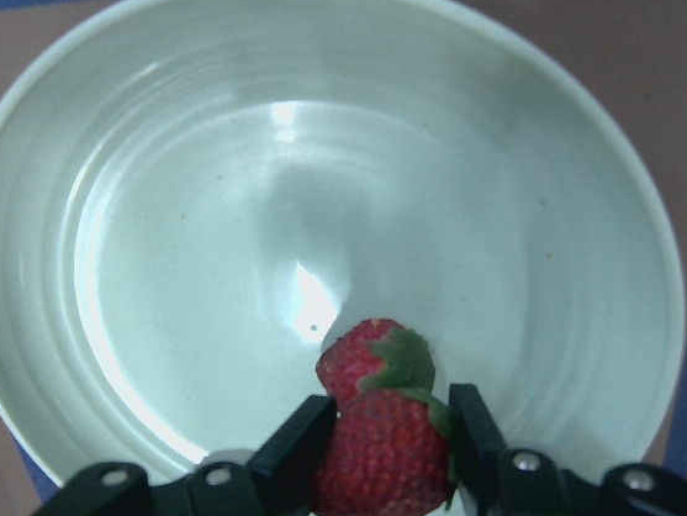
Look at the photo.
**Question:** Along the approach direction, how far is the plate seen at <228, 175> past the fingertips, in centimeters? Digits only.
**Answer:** 1

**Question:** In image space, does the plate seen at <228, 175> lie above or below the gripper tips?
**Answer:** above

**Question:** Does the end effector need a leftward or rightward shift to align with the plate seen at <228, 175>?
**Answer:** left

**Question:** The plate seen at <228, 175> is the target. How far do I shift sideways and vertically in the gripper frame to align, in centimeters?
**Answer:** left 4, then up 7

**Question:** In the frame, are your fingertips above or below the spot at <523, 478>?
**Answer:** above

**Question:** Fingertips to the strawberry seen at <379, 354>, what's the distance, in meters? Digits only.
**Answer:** 0.02

